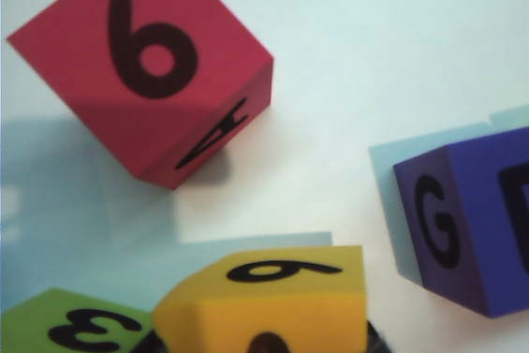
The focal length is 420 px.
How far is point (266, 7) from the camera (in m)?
0.173
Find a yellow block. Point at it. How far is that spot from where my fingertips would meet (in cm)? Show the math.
Where the fingertips would meet: at (266, 336), depth ≈ 9.5 cm
Yellow block: at (269, 318), depth ≈ 8.7 cm
Ahead = object depth − fingertip depth = 8.7 − 9.5 = -0.8 cm
Right of the fingertips ≈ 0.1 cm
Down from the fingertips ≈ -0.7 cm
Straight-line distance = √(ahead² + right² + down²) = √((-0.8)² + 0.1² + (-0.7)²) = 1.1 cm
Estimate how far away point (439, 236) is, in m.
0.140
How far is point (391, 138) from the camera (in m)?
0.172
